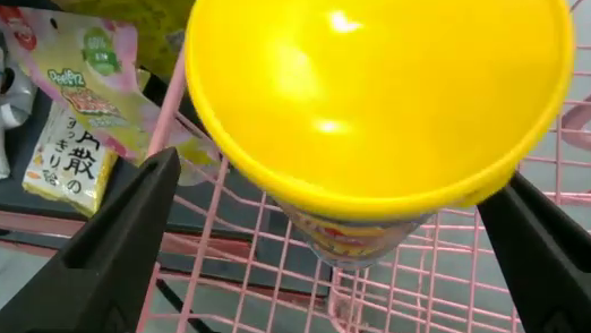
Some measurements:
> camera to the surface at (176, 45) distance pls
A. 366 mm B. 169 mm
A
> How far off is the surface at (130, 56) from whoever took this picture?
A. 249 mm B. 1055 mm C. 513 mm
A
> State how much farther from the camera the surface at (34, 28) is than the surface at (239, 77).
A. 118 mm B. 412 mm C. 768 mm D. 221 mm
D
